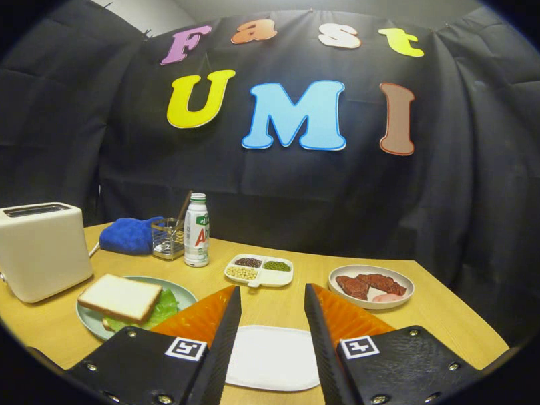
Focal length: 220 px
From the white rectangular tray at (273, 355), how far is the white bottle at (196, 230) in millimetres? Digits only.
368
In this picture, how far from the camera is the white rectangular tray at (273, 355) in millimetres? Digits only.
221
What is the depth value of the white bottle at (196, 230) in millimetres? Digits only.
502
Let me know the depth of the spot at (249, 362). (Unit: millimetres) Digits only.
202
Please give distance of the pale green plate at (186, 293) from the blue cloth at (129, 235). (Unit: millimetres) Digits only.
304
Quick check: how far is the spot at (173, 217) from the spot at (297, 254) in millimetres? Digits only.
515
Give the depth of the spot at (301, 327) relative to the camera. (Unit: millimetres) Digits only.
306
